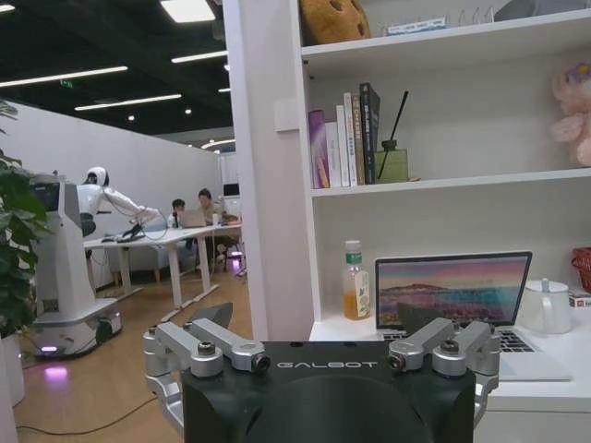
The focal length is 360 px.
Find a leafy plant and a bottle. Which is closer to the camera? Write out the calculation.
Leafy plant: at (23, 217), depth ≈ 160.1 cm
Bottle: at (355, 279), depth ≈ 92.7 cm
Comparison: 92.7 < 160.1
Closer to the camera: bottle
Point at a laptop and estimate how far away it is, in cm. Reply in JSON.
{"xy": [475, 286], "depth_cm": 74.7}
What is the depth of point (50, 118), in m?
3.882
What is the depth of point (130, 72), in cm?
578.9
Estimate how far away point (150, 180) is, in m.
5.495
